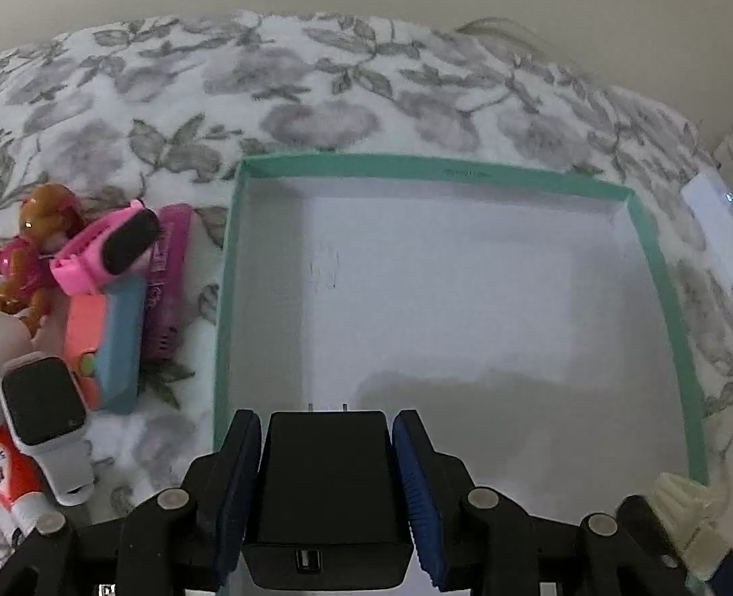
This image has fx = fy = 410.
the teal box at (660, 283) distance from lens (m) ... 0.194
the point at (129, 533) observed depth (m) ... 0.058
distance from camera to the black charger at (324, 500) (m) ... 0.089
